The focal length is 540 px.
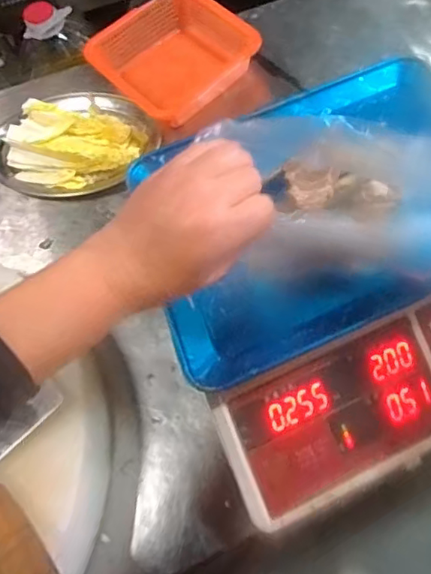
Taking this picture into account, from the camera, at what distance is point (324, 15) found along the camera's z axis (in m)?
0.690

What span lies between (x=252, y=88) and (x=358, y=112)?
206mm

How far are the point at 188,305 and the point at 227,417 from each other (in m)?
0.092

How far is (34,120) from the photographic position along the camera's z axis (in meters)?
0.691

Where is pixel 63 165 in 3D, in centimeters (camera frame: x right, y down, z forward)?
(-17.9, -15.2, 66.2)

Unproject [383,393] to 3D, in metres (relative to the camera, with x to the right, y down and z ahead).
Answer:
(0.142, 0.082, 0.476)

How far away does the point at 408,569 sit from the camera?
4.017 feet

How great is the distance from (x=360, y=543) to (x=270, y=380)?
94.1 cm

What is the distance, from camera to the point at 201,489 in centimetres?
53.4

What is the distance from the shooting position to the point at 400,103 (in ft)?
1.693

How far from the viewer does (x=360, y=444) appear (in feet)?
1.565

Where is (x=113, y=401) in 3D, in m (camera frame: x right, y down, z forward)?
(-0.091, 0.096, 0.578)

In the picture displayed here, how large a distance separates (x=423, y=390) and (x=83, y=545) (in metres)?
0.302

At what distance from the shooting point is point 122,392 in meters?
0.580

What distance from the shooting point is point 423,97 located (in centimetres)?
51.0

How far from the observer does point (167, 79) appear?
0.702m

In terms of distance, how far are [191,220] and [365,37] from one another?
528 millimetres
